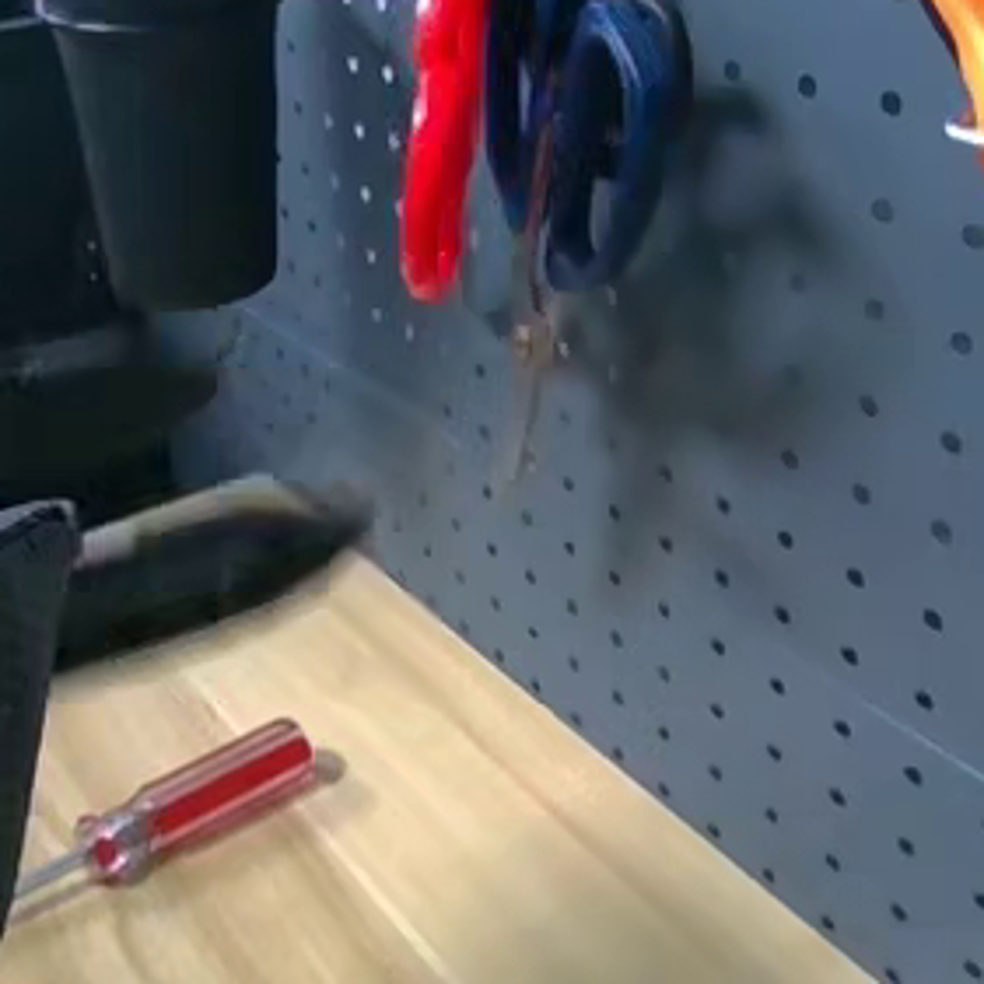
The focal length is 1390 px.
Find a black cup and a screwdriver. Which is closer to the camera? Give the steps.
Black cup: pixel (166, 54), depth ≈ 42.5 cm
Screwdriver: pixel (267, 765), depth ≈ 47.1 cm
Compare the depths: 42.5 < 47.1
Closer: black cup
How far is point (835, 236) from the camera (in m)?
0.310
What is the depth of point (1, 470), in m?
0.266
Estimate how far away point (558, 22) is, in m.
0.311
